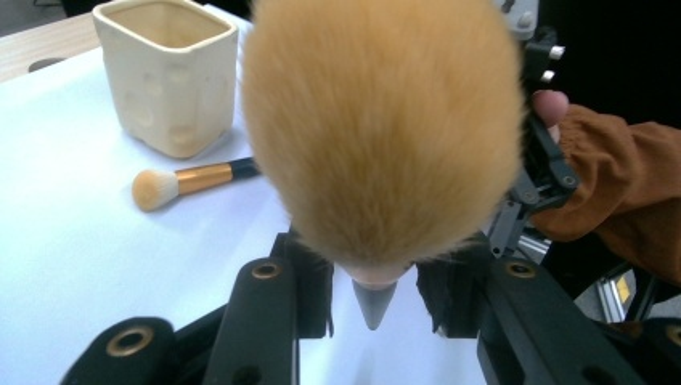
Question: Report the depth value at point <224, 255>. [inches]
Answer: 10.4 in.

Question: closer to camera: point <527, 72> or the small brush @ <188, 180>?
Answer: Point <527, 72>.

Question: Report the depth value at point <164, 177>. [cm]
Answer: 26.8 cm.

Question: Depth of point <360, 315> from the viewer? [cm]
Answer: 26.1 cm.

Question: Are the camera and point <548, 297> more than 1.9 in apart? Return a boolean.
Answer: True

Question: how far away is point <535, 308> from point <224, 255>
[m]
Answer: 0.237 m.

